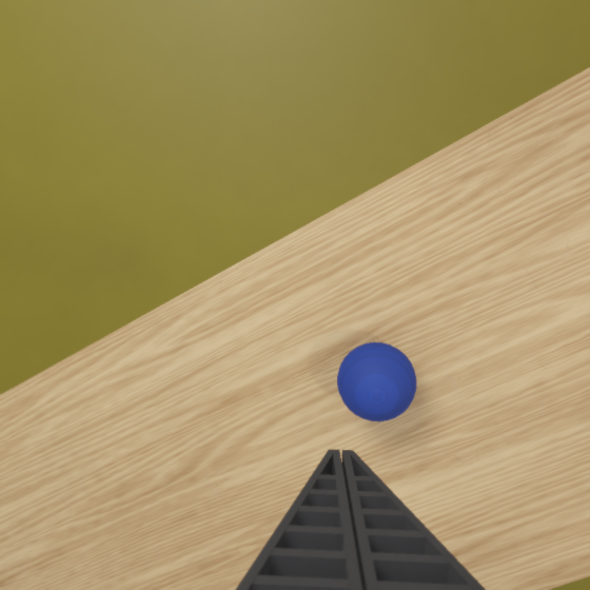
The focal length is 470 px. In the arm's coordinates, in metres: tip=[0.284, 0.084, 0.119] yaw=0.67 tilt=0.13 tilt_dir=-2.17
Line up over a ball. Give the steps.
Ball: at (376, 381)
Going straight down, the gripper lands at: (356, 323)
Error right in the picture ≈ 0.013 m
Error up in the picture ≈ -0.019 m
Picture right, in the arm's axes = (cos(yaw), sin(yaw)) = (cos(0.67), sin(0.67)) = (0.784, 0.621)
Picture up, in the arm's axes = (-sin(yaw), cos(yaw)) = (-0.621, 0.784)
Move = error right × picture right + error up × picture up = 0.013 × (0.784, 0.621) + (-0.019) × (-0.621, 0.784) = (0.022, -0.007) m
Goal = tip + move = (0.284, 0.084) + (0.022, -0.007) = (0.306, 0.077) m
Distance to move = √(0.022² + (-0.007)²) = 0.023 m
Already lined up (within 0.02 m)? 0.023 ≥ 0.02, so no
